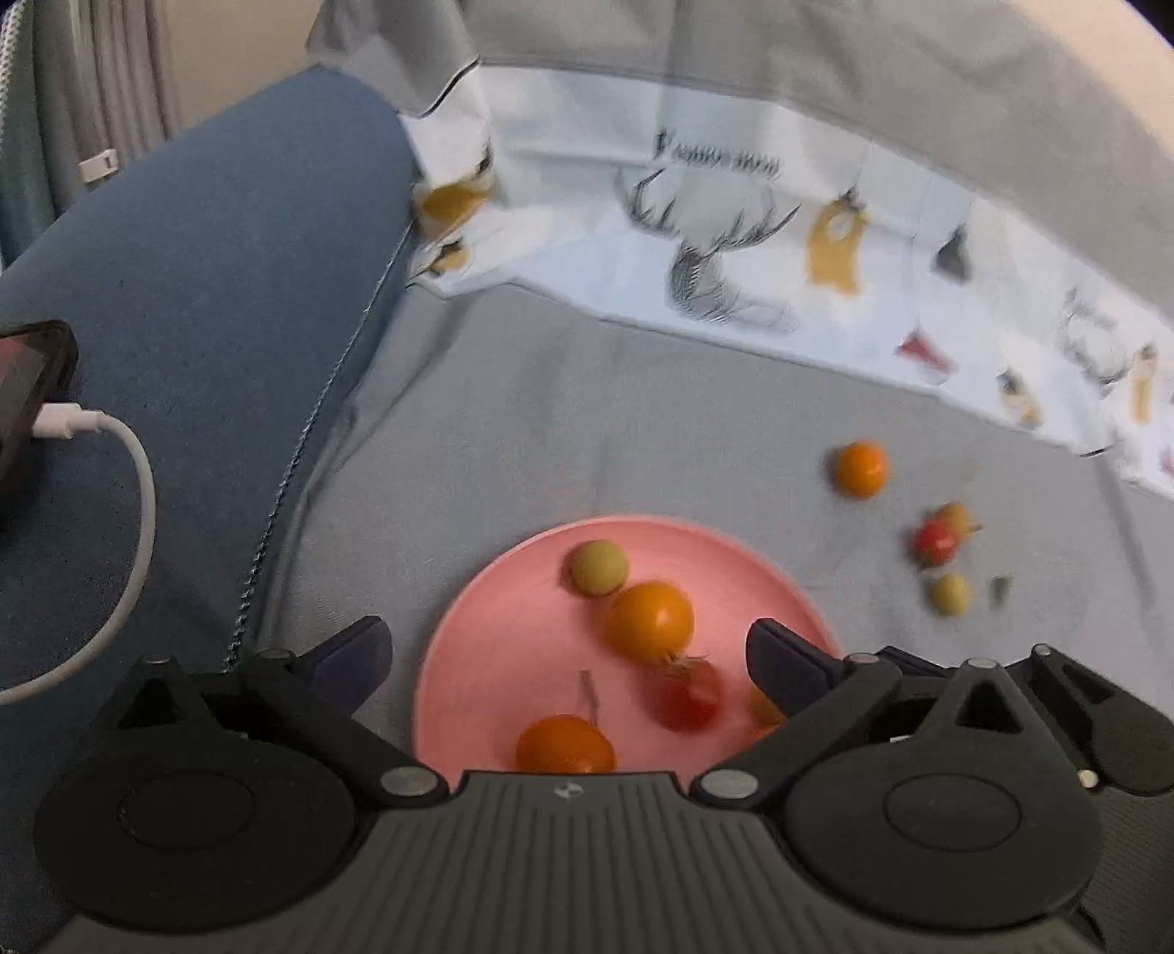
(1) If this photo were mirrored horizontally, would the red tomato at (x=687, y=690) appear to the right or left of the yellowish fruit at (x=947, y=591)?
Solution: right
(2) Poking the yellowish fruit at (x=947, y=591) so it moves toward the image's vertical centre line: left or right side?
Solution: right
